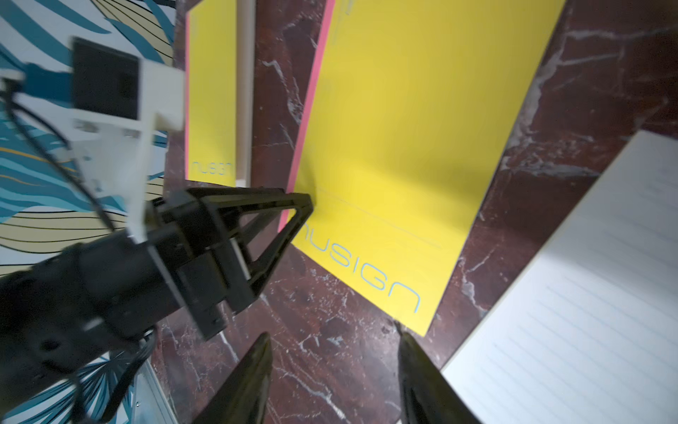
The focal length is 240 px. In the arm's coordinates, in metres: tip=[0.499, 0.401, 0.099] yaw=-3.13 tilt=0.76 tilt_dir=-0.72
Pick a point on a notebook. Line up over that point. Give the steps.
Notebook: pixel (403, 128)
Spot straight below the gripper: (404, 290)
Gap right in the image ≈ 0.002 m
Gap up in the image ≈ 0.101 m
Image right, in the arm's axes = (cos(yaw), sin(yaw)) = (cos(-3.13), sin(-3.13)) = (-1.000, -0.012)
Image up, in the arm's axes = (-sin(yaw), cos(yaw)) = (0.012, -1.000)
Move = gap right * image right + gap up * image up = 0.002 * (-1.000, -0.012) + 0.101 * (0.012, -1.000) = (-0.001, -0.101) m
New position = tip + move = (0.499, 0.401) + (-0.001, -0.101) = (0.498, 0.300) m
Distance to move = sqrt((-0.001)^2 + (-0.101)^2) = 0.101 m
Lined up already (within 0.02 m)? 0.101 >= 0.02, so no
